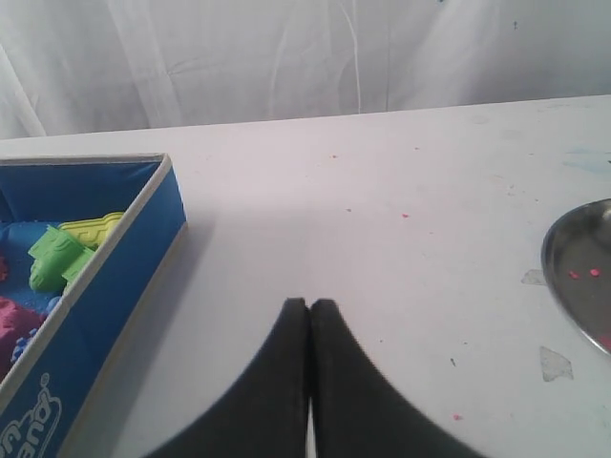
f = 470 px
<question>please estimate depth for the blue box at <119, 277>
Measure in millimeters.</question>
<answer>382 mm</answer>
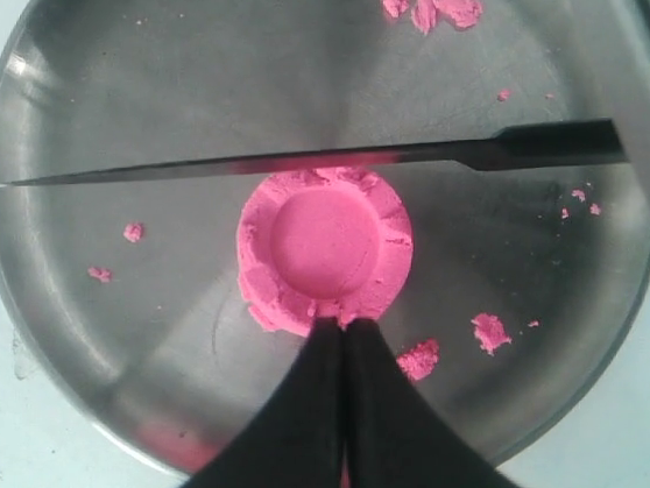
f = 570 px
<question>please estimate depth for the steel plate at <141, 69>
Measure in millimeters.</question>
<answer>238 mm</answer>
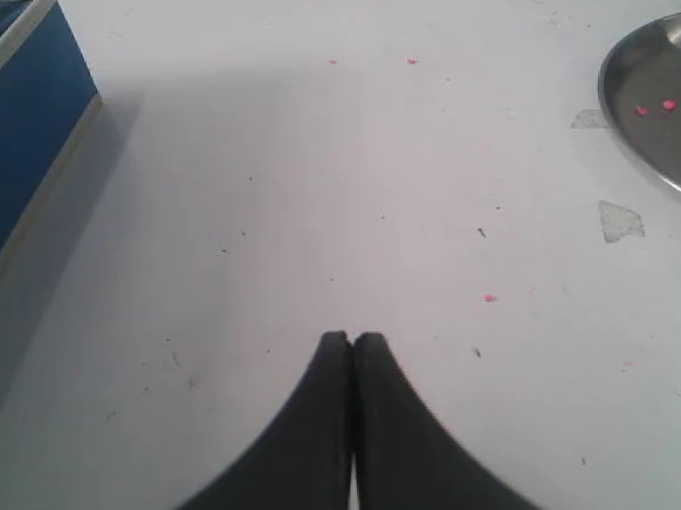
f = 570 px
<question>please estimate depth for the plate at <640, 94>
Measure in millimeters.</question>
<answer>374 mm</answer>
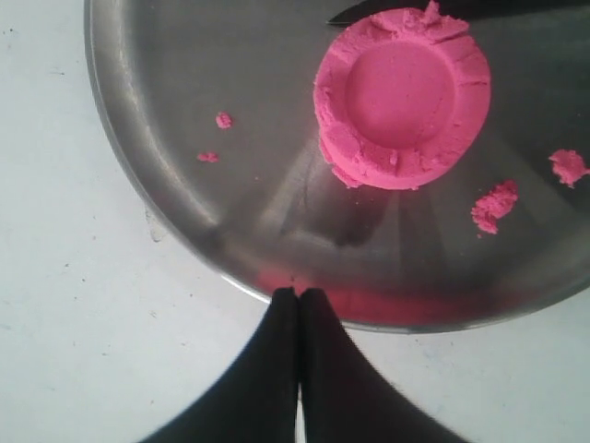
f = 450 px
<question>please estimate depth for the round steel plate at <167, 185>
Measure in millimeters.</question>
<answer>198 mm</answer>
